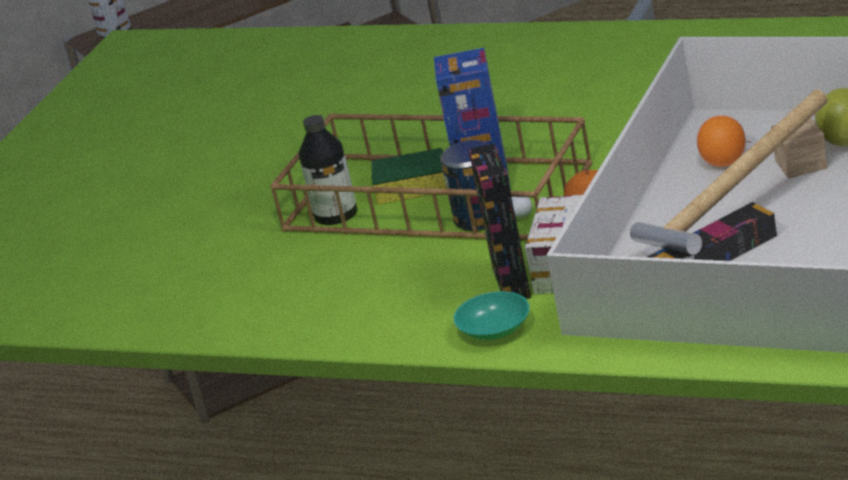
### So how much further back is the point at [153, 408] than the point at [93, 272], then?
About 1.37 meters.

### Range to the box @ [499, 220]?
About 2.71 meters.

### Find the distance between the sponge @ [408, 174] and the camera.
About 3.06 meters.

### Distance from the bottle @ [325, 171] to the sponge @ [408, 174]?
About 0.13 meters.

